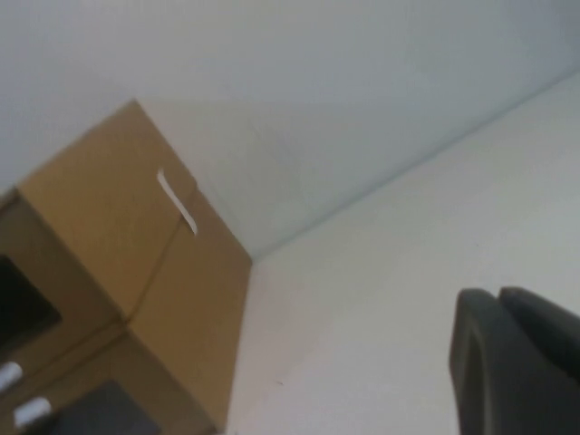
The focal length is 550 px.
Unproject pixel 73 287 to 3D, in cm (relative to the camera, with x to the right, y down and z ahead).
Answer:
(-17.4, 5.4, 46.0)

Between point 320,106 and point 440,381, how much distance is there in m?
0.453

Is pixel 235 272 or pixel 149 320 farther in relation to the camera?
pixel 235 272

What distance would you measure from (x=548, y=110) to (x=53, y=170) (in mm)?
585

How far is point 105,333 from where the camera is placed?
478 millimetres

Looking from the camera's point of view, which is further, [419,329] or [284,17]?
[284,17]

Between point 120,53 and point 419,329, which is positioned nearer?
point 419,329

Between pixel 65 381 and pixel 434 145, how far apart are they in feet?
1.853

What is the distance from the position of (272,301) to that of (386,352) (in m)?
0.244

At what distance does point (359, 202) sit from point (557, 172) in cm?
29.7

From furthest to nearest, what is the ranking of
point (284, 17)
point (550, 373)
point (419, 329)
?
point (284, 17)
point (419, 329)
point (550, 373)

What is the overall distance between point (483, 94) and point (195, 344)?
0.513 meters

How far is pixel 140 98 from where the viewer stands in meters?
0.758

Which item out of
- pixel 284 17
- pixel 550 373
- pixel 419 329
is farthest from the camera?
pixel 284 17

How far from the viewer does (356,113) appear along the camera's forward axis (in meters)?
0.770

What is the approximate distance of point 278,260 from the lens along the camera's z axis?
2.633ft

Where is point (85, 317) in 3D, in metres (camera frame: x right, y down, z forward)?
(-0.169, 0.081, 0.472)

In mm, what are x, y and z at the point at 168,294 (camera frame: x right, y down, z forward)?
(-118, 72, 563)

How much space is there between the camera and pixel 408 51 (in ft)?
2.406

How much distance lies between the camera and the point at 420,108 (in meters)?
0.767

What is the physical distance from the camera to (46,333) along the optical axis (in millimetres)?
480

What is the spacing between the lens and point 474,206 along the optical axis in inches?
23.77

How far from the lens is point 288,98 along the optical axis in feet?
2.490
